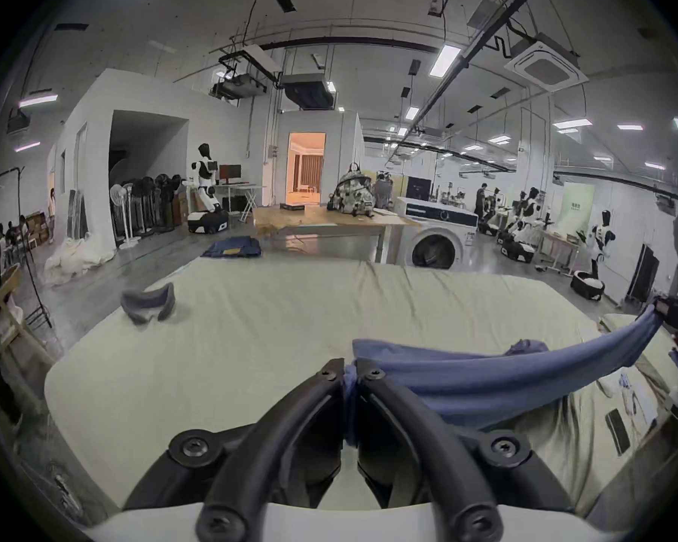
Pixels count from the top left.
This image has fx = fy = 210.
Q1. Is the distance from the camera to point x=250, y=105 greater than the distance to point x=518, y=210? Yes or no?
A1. Yes

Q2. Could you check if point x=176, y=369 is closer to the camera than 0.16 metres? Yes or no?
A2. No

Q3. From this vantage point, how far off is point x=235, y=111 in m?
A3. 4.40 metres

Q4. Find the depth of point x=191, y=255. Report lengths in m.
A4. 2.39 metres

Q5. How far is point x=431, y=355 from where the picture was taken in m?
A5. 0.47 metres

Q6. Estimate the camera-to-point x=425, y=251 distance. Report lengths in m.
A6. 1.63 metres

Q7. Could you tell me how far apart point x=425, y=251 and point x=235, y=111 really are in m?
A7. 6.21 metres

